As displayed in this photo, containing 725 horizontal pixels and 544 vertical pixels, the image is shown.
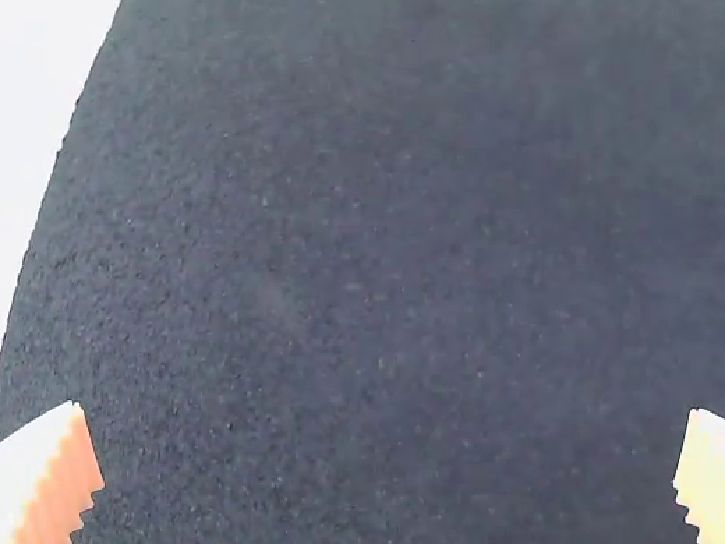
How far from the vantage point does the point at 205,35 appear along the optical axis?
41.5cm

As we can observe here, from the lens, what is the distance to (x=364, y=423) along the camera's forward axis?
300mm

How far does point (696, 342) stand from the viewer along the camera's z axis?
1.073 ft

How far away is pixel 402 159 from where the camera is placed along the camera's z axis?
371 millimetres

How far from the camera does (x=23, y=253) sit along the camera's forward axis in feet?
1.124

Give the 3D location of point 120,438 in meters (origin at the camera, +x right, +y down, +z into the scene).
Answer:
(-0.098, 0.066, 0.289)

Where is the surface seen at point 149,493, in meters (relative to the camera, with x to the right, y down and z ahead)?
(-0.083, 0.085, 0.278)

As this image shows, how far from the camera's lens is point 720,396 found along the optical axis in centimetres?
31.2

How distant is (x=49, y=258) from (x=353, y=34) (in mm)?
210

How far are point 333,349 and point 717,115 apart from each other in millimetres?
275

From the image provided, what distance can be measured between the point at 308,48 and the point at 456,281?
0.165 metres

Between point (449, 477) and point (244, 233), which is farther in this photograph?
point (244, 233)

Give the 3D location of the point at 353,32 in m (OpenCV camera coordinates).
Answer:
(-0.006, -0.136, 0.420)

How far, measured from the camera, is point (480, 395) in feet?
1.013

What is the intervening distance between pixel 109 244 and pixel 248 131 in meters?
0.091

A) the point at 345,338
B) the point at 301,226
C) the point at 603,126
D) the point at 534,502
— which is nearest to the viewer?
the point at 534,502

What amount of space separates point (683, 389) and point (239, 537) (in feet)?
0.656

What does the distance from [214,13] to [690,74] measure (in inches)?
11.60

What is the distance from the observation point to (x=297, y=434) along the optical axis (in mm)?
296

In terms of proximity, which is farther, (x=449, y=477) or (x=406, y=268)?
(x=406, y=268)

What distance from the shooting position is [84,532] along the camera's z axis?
267mm

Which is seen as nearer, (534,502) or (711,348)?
(534,502)

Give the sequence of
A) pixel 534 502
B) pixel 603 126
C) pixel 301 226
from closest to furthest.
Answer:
pixel 534 502, pixel 301 226, pixel 603 126
